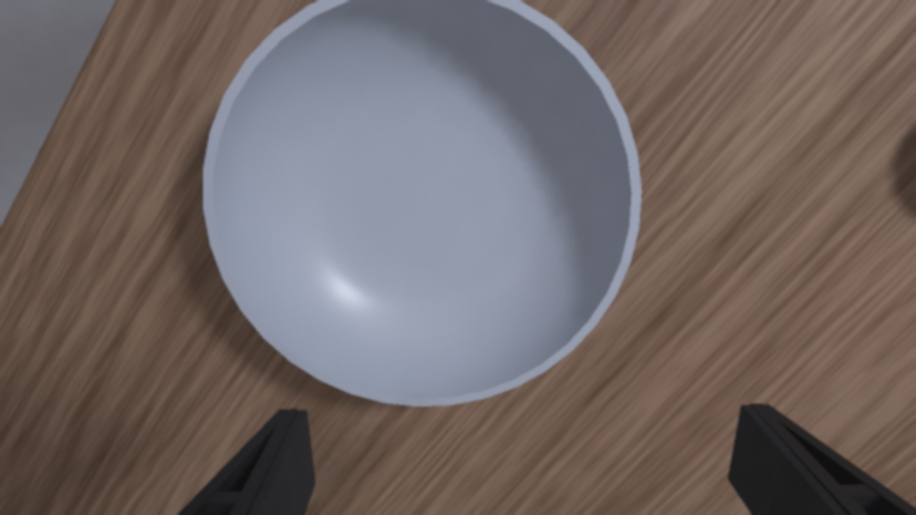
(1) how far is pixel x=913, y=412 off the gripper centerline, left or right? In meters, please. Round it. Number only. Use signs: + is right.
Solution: +0.18
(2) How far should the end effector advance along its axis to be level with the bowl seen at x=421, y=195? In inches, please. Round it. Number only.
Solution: 5
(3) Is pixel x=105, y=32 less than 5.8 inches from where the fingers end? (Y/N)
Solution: N
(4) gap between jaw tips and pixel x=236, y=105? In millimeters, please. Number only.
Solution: 123
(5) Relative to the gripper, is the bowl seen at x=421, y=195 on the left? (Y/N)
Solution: Y
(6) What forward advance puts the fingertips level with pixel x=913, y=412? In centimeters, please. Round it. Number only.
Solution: 12
